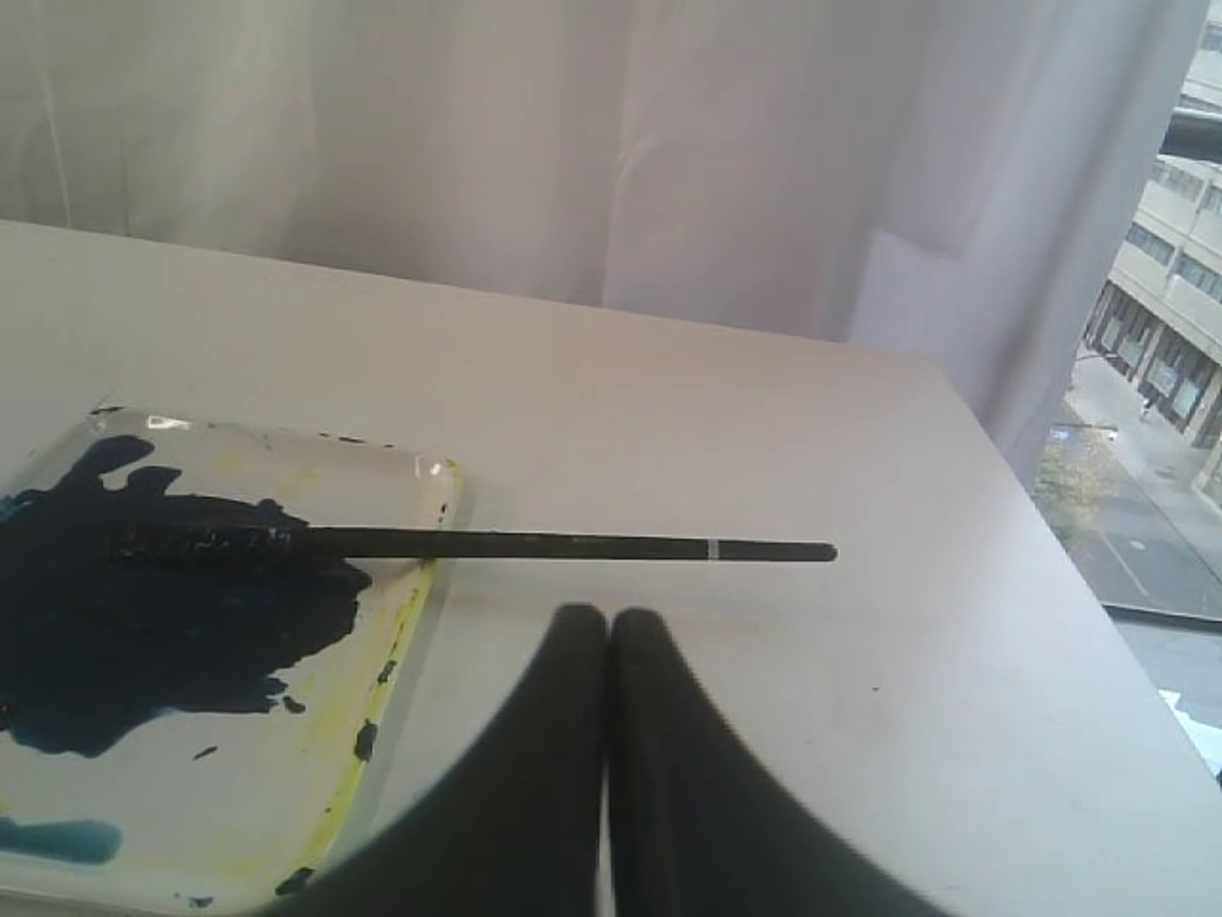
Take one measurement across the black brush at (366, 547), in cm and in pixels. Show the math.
True span ≈ 33.5 cm
Endpoints: (109, 542), (835, 557)
Apparent span = √((835 - 109)² + (557 - 542)²) = 726 px
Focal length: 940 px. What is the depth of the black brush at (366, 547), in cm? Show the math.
Distance = focal length × true span / apparent span = 940 × 33.5 / 726 = 43.4 cm
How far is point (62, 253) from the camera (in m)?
0.730
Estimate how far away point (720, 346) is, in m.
0.739
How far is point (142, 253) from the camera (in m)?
0.750
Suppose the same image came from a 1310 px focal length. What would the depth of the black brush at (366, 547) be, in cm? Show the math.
Distance = focal length × true span / apparent span = 1310 × 33.5 / 726 = 60.4 cm
